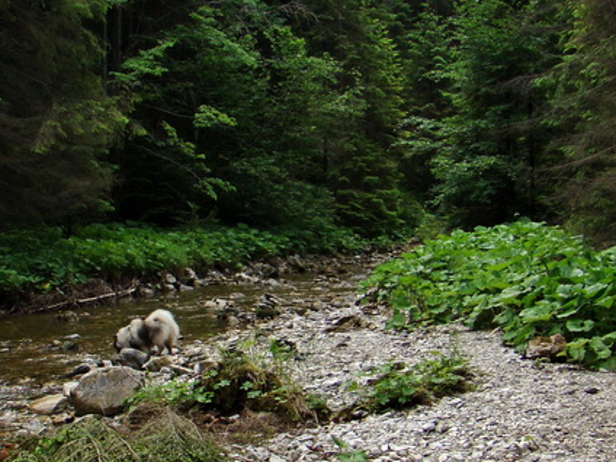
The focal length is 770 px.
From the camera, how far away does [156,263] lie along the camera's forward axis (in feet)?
50.6

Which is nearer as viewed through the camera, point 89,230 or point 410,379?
point 410,379

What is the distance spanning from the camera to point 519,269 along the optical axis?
9173mm

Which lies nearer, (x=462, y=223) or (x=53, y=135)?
(x=53, y=135)

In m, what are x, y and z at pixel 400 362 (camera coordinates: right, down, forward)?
(0.76, 1.11, 6.48)

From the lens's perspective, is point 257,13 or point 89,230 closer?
point 89,230

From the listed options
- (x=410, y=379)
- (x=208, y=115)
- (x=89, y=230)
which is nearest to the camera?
(x=410, y=379)

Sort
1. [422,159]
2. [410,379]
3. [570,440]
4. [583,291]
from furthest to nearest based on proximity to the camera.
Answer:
[422,159] > [583,291] > [410,379] > [570,440]

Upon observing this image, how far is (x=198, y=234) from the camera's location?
18.8 meters

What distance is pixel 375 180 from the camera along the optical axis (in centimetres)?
2823

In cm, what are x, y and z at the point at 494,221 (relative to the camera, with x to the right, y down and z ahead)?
(495, -21, 2137)

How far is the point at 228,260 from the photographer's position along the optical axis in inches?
721

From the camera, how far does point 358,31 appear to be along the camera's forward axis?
1144 inches

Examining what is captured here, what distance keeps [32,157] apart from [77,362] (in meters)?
7.12

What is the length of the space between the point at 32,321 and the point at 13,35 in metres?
6.31

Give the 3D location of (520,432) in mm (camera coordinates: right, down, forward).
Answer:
(1256, 1202, 4644)

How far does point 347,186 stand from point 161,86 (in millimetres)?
8997

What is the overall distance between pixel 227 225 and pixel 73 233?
263 inches

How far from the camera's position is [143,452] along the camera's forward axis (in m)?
4.30

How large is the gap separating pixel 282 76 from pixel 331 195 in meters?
4.44

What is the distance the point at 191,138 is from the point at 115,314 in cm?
1131

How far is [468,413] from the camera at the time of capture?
5154 mm

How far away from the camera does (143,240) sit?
53.6ft
